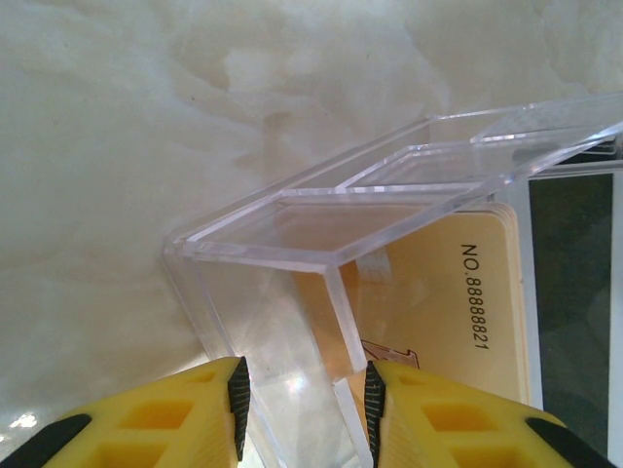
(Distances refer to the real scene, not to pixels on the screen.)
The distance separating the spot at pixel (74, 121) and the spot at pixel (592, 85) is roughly 8.3 inches.
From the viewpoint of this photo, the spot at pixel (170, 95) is 3.4 inches away.
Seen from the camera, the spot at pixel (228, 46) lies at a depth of 3.5 inches.
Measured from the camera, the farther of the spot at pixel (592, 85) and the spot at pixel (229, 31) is the spot at pixel (592, 85).
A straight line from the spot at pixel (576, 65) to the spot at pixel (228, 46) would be 6.3 inches long.
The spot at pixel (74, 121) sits 3.0 inches from the camera.
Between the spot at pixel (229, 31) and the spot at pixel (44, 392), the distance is 3.6 inches.
